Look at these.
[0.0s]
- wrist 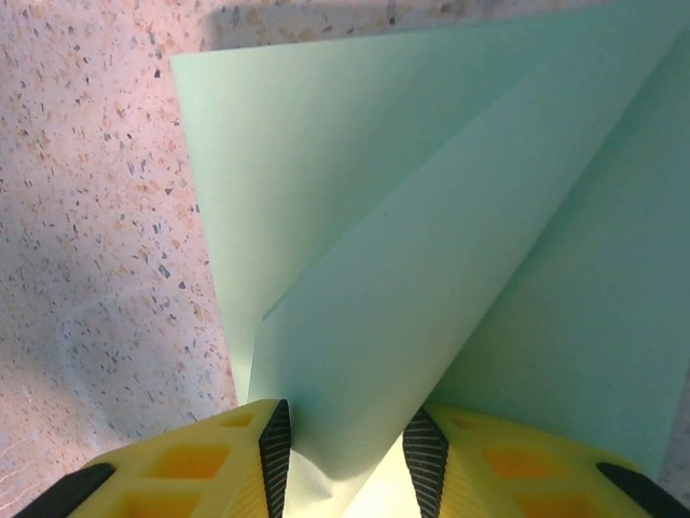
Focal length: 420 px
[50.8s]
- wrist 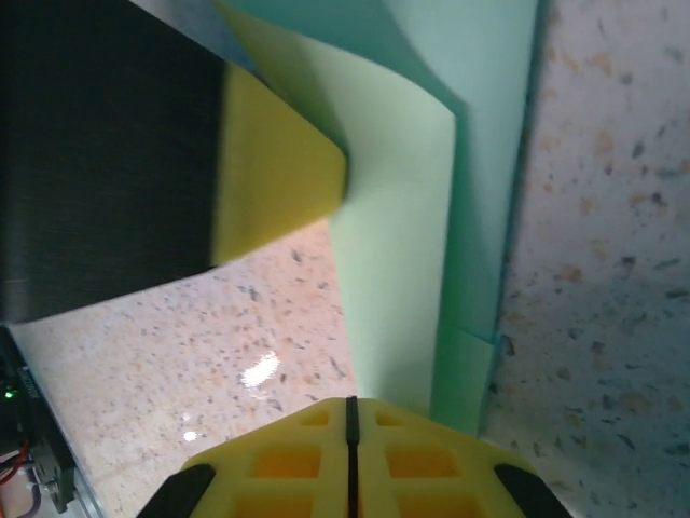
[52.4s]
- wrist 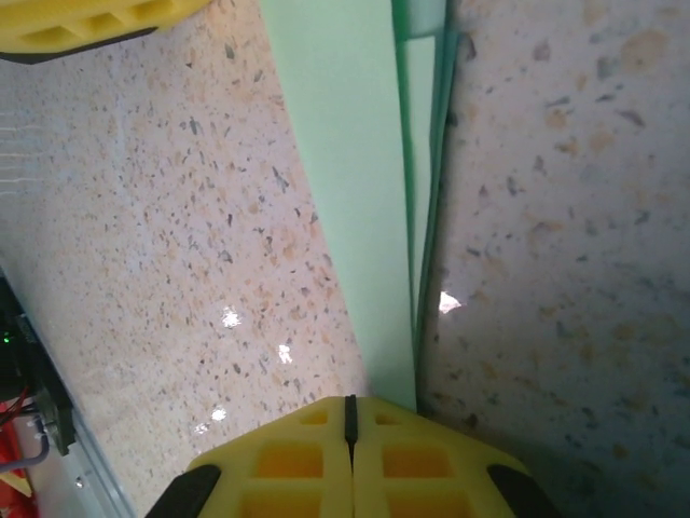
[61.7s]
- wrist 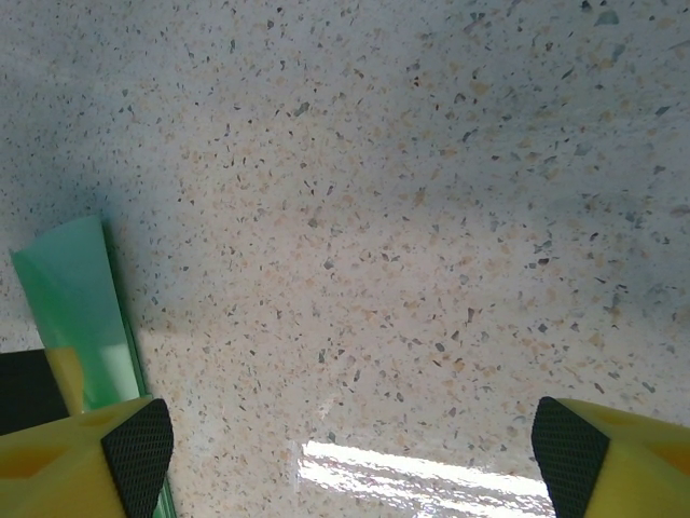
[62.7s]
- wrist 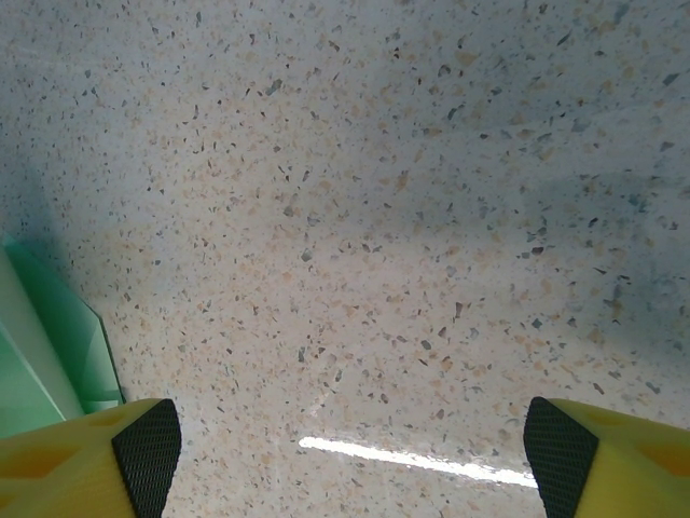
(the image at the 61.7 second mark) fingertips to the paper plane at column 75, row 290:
214 millimetres.
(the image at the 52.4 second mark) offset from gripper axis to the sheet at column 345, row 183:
Left by 2 millimetres, up by 51 millimetres.
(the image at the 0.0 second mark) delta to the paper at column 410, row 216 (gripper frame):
Right by 10 millimetres, up by 47 millimetres, forward by 1 millimetre.
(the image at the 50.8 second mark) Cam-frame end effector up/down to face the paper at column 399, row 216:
Up.
